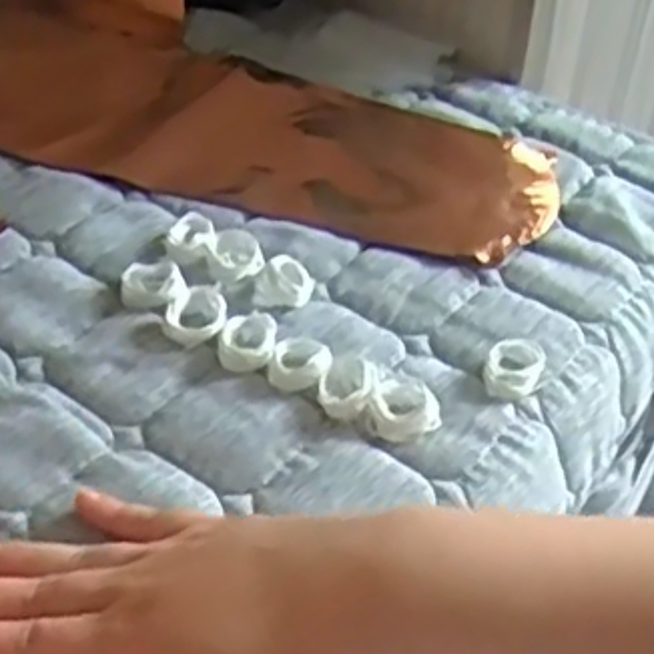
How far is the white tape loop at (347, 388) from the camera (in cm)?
51.5
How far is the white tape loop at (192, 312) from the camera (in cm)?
54.3
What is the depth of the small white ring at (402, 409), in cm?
50.8
